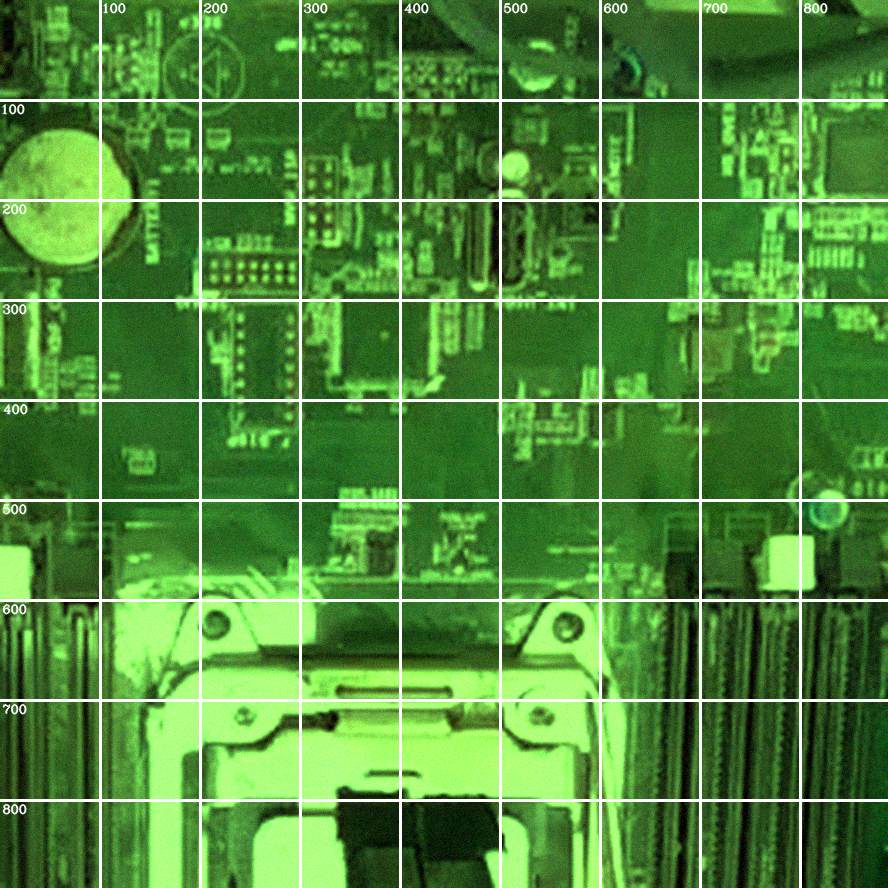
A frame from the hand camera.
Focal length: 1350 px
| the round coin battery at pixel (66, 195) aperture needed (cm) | 2.1 |
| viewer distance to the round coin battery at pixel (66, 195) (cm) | 20.0 |
